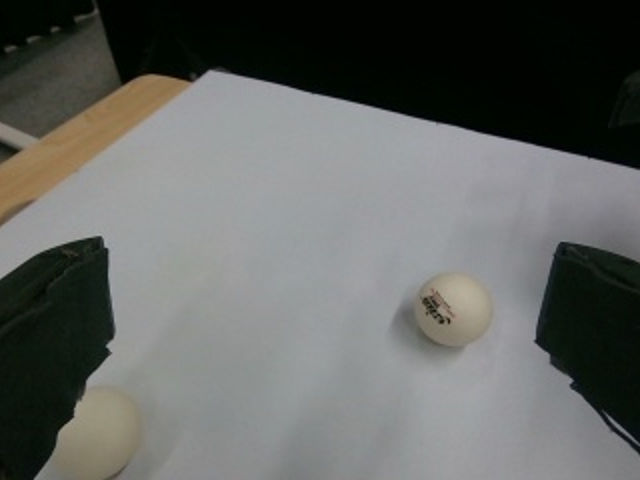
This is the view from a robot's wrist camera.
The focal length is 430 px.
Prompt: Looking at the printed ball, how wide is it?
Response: About 3.7 cm.

